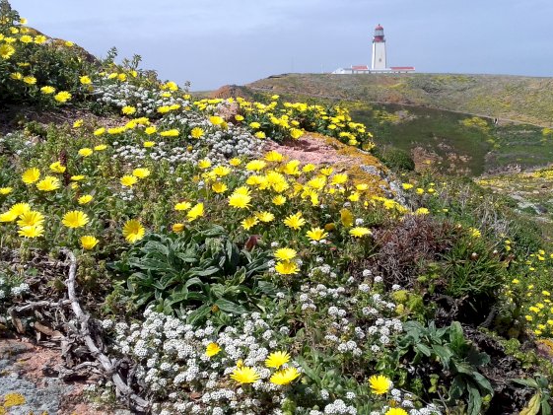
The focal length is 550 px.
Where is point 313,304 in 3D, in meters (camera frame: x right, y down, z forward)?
(0.22, 0.56, 3.17)

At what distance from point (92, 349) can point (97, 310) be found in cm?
45

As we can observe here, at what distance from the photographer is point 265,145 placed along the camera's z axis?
6.71 meters

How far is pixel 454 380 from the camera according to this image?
2913mm

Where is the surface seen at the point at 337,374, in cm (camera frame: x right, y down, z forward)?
(30, 81, 266)

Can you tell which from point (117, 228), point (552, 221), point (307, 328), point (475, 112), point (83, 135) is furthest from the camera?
point (475, 112)

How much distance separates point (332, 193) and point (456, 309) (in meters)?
1.32

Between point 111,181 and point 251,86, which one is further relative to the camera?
point 251,86

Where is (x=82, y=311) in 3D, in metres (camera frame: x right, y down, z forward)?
(-1.02, 0.55, 2.92)

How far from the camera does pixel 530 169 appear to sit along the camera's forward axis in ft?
133

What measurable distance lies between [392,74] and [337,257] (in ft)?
258

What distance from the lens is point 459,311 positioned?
3.71 m

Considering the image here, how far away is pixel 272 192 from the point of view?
411 centimetres

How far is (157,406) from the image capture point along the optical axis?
247cm

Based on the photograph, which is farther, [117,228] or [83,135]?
[83,135]

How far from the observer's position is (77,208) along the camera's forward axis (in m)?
4.02

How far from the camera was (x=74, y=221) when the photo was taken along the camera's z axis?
11.6 feet

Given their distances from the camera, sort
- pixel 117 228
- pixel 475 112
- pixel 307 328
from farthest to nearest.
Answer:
1. pixel 475 112
2. pixel 117 228
3. pixel 307 328

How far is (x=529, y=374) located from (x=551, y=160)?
4600 centimetres

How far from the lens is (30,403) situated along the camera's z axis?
2.42 meters

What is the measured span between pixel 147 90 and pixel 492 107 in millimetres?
63754

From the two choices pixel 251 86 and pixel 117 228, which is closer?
pixel 117 228

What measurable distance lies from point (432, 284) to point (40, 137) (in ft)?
14.8
